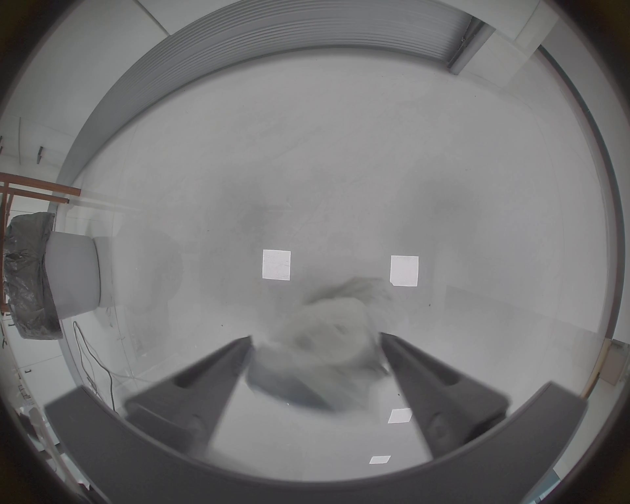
how far away is the spot at pixel [260, 327] from the camera in this shot
A: 8 cm
B: 15 cm
C: 5 cm
D: 29 cm
Answer:
B
At what distance from the camera does the spot at pixel [305, 186] appear?
A: 15 cm
B: 8 cm
Answer:
A
Using depth, how far is the spot at pixel [260, 327] from the spot at pixel [441, 242]?
A: 19 cm
B: 34 cm
Answer:
A
